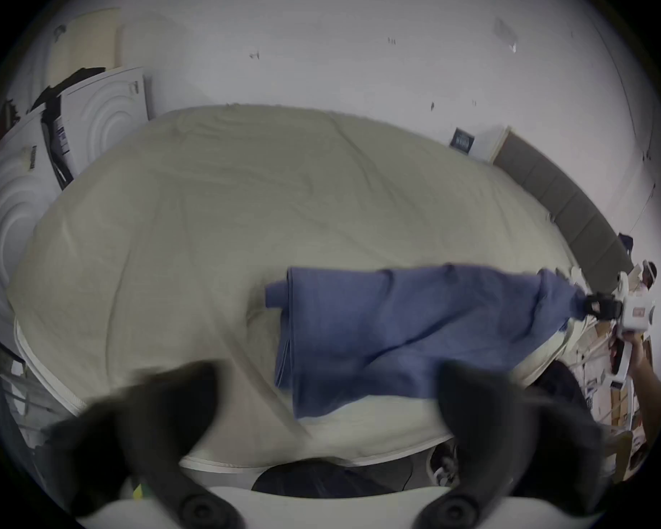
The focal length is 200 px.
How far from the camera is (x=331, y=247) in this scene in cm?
24.7

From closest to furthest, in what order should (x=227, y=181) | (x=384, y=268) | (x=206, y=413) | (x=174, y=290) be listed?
(x=206, y=413)
(x=174, y=290)
(x=384, y=268)
(x=227, y=181)

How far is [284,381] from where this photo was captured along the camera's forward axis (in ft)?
0.480

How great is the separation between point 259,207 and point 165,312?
0.177m

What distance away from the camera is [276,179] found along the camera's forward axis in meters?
0.308

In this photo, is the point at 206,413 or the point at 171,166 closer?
the point at 206,413

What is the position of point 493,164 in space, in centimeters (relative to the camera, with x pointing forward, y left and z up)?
(103.4, -115.4, 71.3)

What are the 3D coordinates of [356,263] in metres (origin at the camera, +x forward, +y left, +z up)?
(0.240, -0.030, 0.001)

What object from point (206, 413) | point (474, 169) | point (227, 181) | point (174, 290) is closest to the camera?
point (206, 413)

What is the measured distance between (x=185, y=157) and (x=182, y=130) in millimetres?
239

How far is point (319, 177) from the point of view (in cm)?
33.5

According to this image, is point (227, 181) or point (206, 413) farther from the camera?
point (227, 181)

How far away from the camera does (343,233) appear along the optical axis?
0.265 metres

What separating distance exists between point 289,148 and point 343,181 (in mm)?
159

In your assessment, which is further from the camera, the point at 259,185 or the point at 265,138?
the point at 265,138

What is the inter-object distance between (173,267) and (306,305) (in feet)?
0.516

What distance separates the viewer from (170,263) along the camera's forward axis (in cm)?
18.4

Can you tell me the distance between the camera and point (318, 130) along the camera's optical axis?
513 mm

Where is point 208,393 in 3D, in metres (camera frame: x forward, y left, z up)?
(0.065, 0.051, -0.054)

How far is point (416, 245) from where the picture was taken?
28.5 cm

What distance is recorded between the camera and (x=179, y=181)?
0.266m

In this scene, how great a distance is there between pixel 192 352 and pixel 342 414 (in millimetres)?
141

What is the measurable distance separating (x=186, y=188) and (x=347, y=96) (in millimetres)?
982
